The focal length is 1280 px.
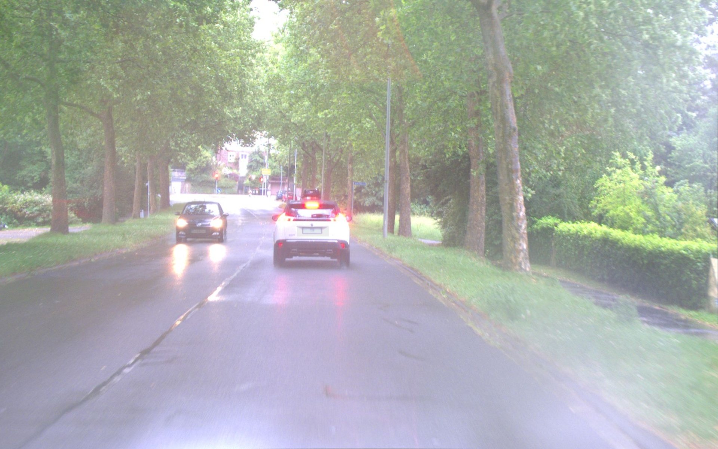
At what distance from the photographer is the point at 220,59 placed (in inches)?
1903

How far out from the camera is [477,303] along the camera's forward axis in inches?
721

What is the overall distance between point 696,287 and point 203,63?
22.5 meters

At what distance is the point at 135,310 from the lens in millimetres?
16908

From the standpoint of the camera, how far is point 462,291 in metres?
20.7

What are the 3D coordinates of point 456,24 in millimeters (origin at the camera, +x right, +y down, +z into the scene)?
(2330, -4540, 29993)

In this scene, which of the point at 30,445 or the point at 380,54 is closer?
the point at 30,445

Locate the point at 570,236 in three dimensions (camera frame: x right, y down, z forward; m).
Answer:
(9.08, 0.70, 54.40)

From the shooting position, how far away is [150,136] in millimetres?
74311

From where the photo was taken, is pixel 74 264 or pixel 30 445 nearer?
pixel 30 445

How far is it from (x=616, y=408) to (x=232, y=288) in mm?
11797

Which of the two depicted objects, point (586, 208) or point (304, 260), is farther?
point (586, 208)

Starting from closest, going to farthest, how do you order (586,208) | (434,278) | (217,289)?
(217,289), (434,278), (586,208)

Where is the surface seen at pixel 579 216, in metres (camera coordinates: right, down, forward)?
(10.75, -0.16, 61.86)

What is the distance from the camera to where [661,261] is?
38809 millimetres

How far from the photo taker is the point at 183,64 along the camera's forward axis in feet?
151

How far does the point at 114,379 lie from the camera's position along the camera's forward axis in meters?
10.6

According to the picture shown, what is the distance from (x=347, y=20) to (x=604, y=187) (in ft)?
69.7

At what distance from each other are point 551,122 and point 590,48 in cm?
817

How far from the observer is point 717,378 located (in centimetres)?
984

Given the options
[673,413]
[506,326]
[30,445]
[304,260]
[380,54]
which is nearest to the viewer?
[30,445]

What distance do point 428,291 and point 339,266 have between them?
22.3ft

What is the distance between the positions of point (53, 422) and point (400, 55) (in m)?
38.4
